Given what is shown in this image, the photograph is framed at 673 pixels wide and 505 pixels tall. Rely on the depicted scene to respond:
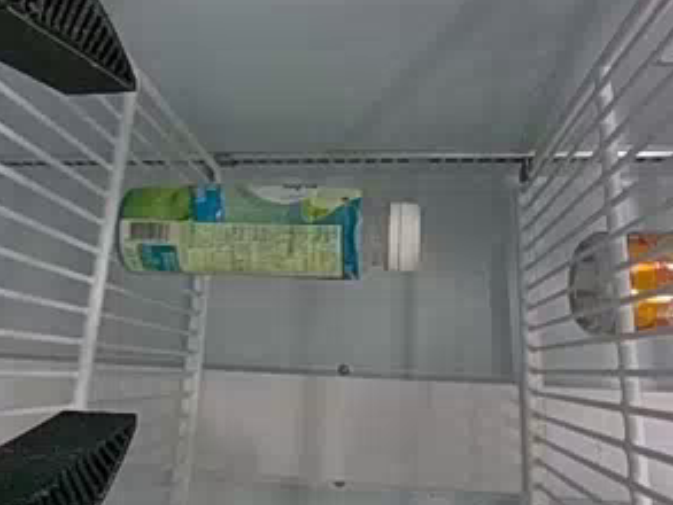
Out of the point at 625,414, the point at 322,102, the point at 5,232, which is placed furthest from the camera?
the point at 5,232

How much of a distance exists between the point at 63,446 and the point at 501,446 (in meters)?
0.34

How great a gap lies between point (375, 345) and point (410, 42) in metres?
0.26

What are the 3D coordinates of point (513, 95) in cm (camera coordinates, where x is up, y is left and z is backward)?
(10.7, -12.0, -34.0)

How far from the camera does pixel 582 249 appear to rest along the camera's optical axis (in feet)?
1.01

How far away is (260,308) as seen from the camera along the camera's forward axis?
18.25 inches

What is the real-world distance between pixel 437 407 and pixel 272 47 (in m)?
0.30

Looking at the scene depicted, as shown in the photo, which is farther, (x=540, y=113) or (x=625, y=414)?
(x=540, y=113)

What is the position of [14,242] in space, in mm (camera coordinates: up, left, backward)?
(10, 324, -491)

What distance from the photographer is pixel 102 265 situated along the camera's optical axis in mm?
276

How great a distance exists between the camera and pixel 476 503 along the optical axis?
40.4 centimetres

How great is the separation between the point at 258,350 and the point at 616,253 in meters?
0.31

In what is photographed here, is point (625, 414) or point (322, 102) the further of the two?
point (322, 102)

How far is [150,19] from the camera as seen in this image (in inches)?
10.80

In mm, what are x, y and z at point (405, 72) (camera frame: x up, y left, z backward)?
(115, -44, -319)

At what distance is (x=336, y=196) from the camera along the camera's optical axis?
0.934 ft

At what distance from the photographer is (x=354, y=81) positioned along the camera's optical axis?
1.086ft

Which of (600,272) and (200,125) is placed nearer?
(600,272)

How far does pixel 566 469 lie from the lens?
0.39 m

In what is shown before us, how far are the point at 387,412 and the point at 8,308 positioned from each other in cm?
37.4

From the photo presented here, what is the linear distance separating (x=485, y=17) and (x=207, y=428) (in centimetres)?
37.0

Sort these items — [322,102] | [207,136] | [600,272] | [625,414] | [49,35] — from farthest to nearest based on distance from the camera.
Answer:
[207,136] → [322,102] → [600,272] → [625,414] → [49,35]

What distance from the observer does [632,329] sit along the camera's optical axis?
245 millimetres
